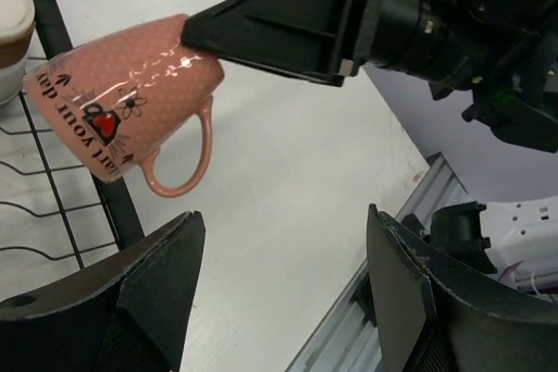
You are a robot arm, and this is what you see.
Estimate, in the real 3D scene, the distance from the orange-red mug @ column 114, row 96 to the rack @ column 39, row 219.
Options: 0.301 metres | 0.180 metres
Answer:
0.180 metres
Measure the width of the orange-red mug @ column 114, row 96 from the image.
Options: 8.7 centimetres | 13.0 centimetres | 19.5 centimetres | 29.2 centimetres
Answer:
8.7 centimetres
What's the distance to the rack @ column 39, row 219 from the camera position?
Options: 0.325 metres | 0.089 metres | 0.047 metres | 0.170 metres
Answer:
0.325 metres
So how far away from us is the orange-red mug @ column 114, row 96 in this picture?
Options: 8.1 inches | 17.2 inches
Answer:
8.1 inches
